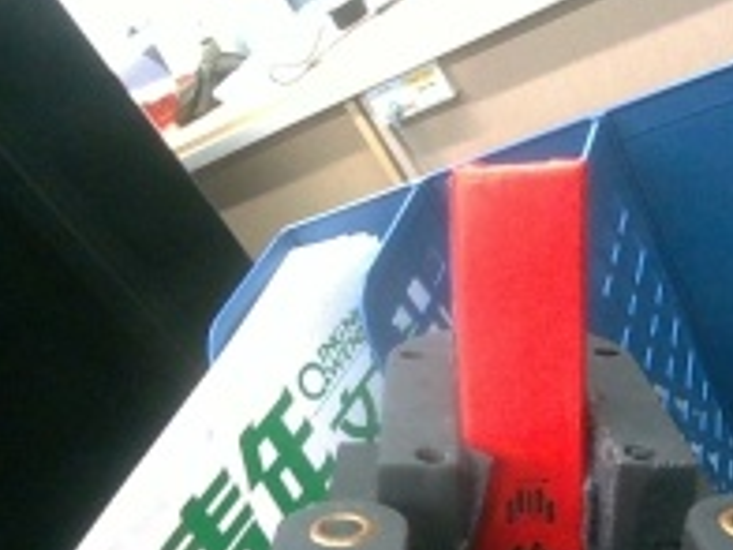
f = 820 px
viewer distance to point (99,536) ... 0.3m
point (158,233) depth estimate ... 1.6m
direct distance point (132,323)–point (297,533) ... 1.6m
